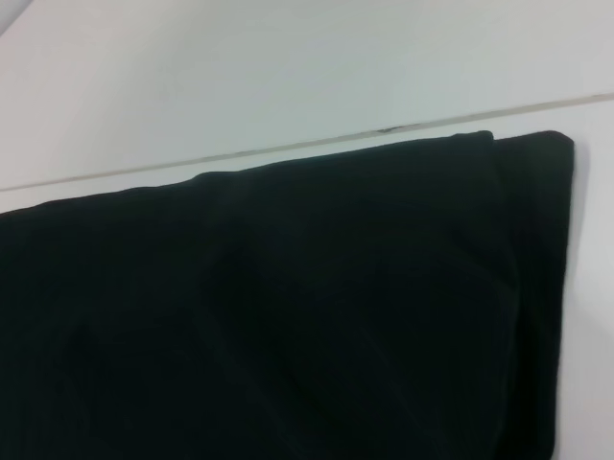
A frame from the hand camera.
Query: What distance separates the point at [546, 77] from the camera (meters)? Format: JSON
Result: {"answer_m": 0.336}
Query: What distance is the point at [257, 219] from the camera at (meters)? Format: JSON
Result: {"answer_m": 0.354}
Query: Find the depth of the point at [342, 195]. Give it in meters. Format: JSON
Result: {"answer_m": 0.340}
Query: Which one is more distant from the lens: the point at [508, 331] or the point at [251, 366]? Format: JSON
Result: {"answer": "point at [251, 366]"}
